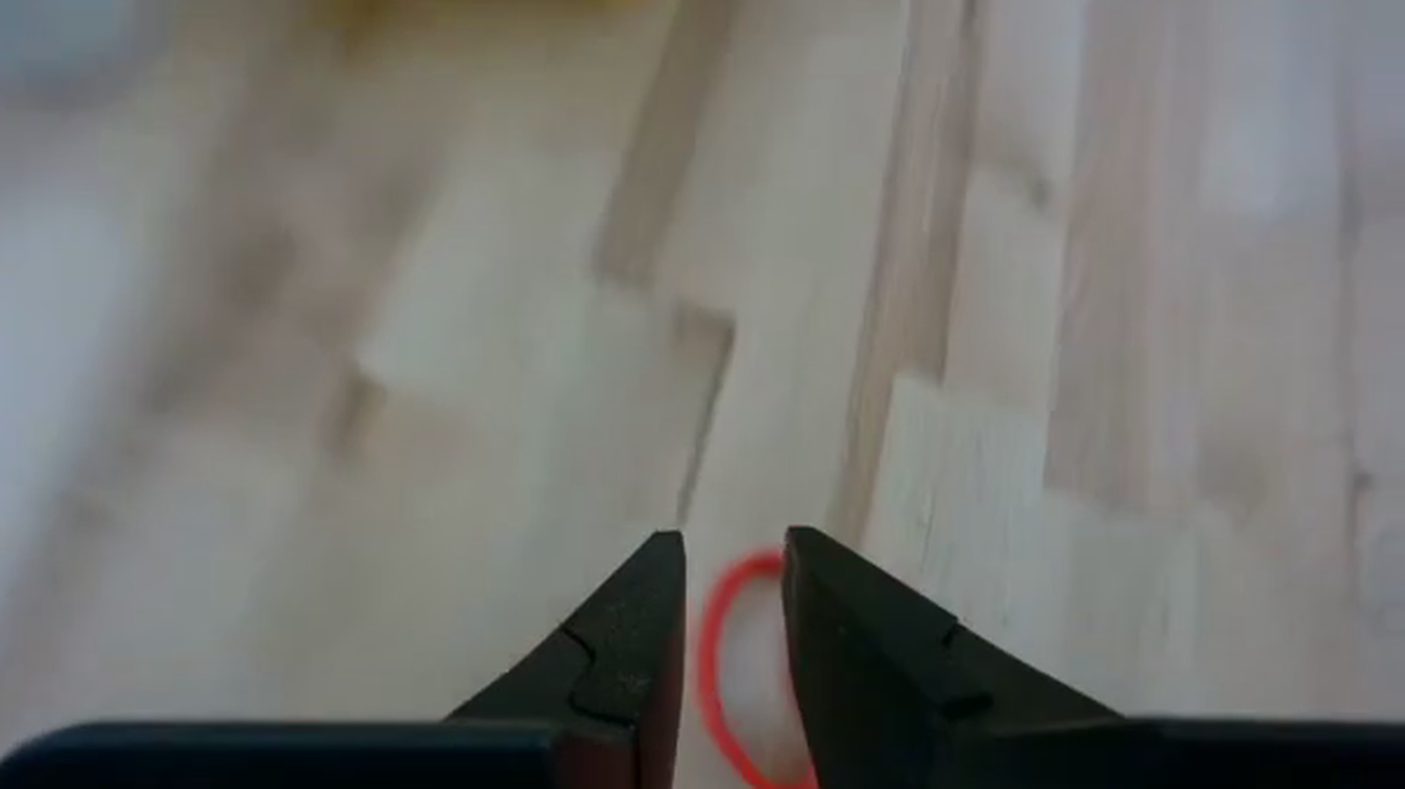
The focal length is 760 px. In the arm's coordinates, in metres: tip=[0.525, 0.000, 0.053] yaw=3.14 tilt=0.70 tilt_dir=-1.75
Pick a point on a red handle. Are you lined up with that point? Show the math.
Red handle: pixel (722, 680)
Going straight down, the gripper lands at: (668, 612)
Gap right in the image: about 0.012 m
Gap up in the image: about -0.015 m
Image right, in the arm's axes = (cos(yaw), sin(yaw)) = (cos(3.14), sin(3.14)) = (-1.000, 0.002)
Image up, in the arm's axes = (-sin(yaw), cos(yaw)) = (-0.002, -1.000)
Move = gap right * image right + gap up * image up = 0.012 * (-1.000, 0.002) + (-0.015) * (-0.002, -1.000) = (-0.012, 0.015) m
Target = tip + move = (0.525, 0.000) + (-0.012, 0.015) = (0.513, 0.015) m
Length of the move = sqrt((-0.012)^2 + 0.015^2) = 0.019 m
Lined up (within 0.02 m)? 0.019 < 0.02, so yes
